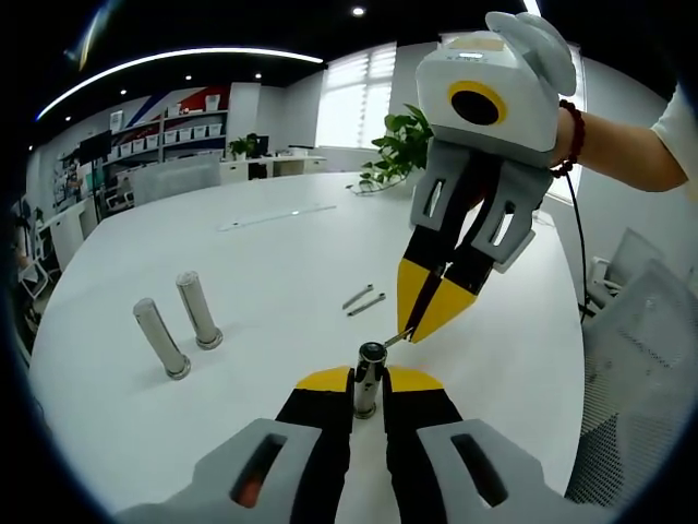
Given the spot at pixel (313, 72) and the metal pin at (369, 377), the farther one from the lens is the spot at pixel (313, 72).
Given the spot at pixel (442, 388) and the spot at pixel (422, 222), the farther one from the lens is the spot at pixel (422, 222).
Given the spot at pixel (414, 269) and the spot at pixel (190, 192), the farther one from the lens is the spot at pixel (190, 192).
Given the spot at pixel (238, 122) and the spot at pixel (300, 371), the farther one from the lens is the spot at pixel (238, 122).
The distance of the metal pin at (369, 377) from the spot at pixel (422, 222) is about 92 mm.
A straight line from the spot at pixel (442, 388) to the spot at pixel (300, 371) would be 114 mm long.
